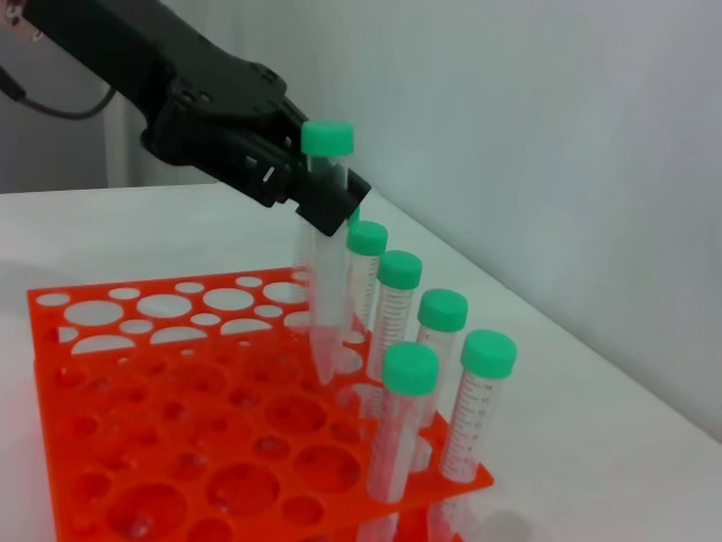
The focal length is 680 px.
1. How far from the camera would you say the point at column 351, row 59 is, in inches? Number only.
29
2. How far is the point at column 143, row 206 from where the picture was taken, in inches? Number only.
24
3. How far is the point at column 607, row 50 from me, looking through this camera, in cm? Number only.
46
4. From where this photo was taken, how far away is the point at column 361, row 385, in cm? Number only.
34
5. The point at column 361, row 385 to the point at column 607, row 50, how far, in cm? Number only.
29
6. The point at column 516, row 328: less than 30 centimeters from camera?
no
